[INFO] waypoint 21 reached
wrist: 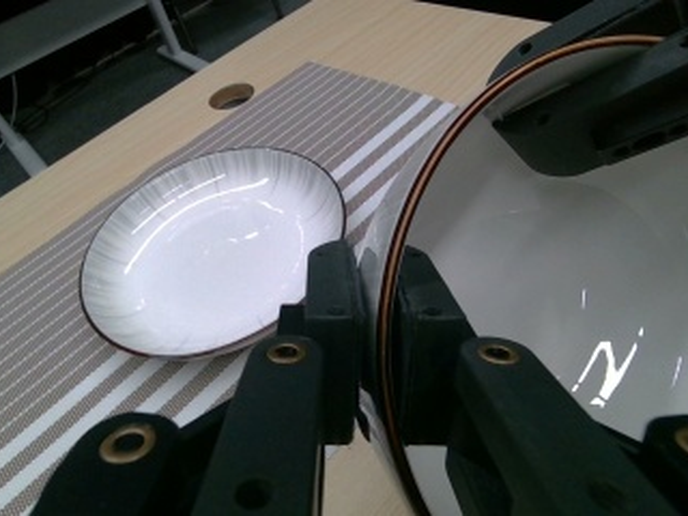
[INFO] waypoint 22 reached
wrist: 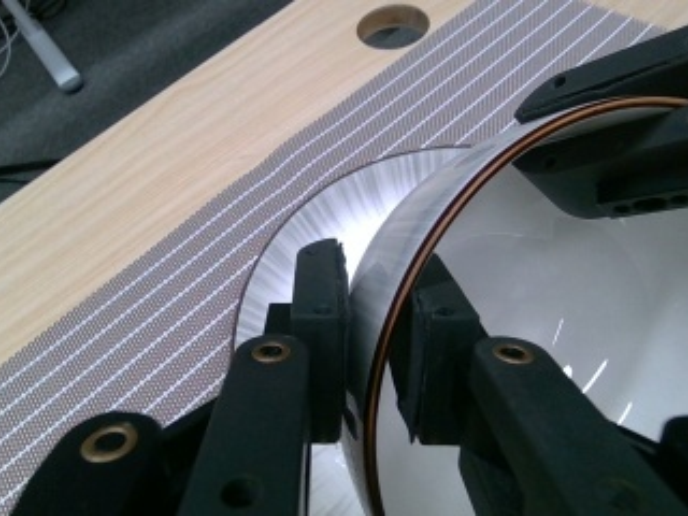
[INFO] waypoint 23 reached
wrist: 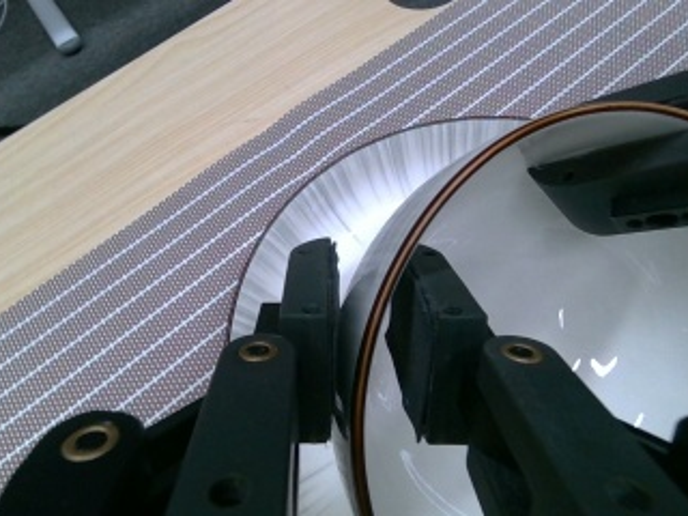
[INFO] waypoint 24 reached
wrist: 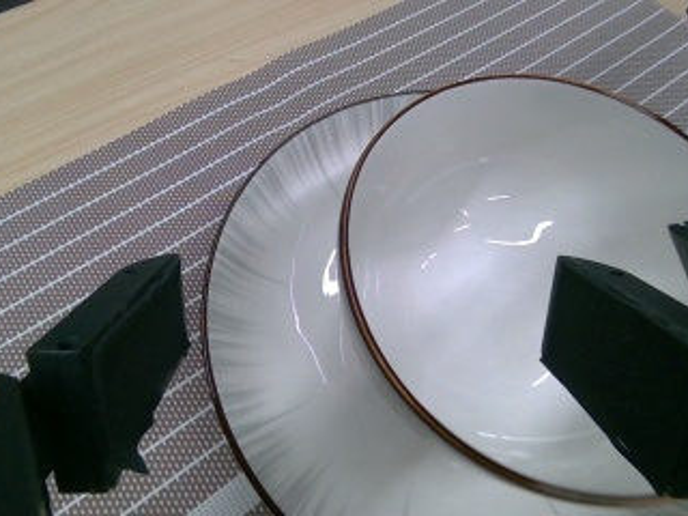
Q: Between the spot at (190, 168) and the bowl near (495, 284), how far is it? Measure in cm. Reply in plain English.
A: The distance from the bowl near (495, 284) to the spot at (190, 168) is 14.0cm.
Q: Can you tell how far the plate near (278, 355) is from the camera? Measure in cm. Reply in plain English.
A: The plate near (278, 355) lies at roughly 16.5cm from the camera.
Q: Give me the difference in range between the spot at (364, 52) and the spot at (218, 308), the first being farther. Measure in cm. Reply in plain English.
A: Measured from the camera, the spot at (364, 52) sits behind the spot at (218, 308) by 9.4cm.
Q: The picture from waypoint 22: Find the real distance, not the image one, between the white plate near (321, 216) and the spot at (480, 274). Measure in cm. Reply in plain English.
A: The direct distance between the white plate near (321, 216) and the spot at (480, 274) works out to 9.5cm.
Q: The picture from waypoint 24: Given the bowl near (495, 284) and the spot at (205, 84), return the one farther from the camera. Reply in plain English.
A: Of the bowl near (495, 284) and the spot at (205, 84), the camera is farther from the spot at (205, 84).
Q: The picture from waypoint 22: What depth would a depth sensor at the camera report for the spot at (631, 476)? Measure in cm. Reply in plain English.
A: Looking through the camera, the spot at (631, 476) is about 4.5cm away.
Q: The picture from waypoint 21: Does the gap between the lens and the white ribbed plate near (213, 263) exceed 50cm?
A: Nope
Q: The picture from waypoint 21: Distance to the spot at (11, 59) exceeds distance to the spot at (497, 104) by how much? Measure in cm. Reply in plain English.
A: The depth offset of the spot at (11, 59) relative to the spot at (497, 104) is 148.3cm.
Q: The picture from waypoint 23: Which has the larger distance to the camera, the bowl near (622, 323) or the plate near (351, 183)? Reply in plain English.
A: Of the bowl near (622, 323) and the plate near (351, 183), the one farther from the camera is the plate.
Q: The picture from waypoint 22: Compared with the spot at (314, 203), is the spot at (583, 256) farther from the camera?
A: Nope
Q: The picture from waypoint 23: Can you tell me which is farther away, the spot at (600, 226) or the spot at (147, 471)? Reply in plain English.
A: Between the spot at (600, 226) and the spot at (147, 471), the more distant from the lens is the spot at (600, 226).
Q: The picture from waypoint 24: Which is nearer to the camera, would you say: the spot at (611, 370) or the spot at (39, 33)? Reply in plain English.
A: Of the spot at (611, 370) and the spot at (39, 33), the shallower in depth is the spot at (611, 370).
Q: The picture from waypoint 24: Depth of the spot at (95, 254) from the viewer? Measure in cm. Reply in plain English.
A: Relative to the camera, the spot at (95, 254) sits at a depth of 18.6cm.
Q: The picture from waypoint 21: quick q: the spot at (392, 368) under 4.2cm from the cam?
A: Nope
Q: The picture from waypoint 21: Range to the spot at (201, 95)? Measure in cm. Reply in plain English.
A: The spot at (201, 95) has a depth from the camera of 49.7cm.
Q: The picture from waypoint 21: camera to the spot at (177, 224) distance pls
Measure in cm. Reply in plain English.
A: The spot at (177, 224) has a depth from the camera of 35.3cm.
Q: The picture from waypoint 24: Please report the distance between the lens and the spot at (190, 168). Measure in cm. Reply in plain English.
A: The spot at (190, 168) appears at a camera distance of 20.7cm.
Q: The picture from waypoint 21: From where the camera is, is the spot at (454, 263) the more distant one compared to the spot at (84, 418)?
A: Nope
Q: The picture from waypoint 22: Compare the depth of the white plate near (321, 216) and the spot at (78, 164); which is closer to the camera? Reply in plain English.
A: Comparing the white plate near (321, 216) with the spot at (78, 164), the nearer to the camera is the white plate near (321, 216).
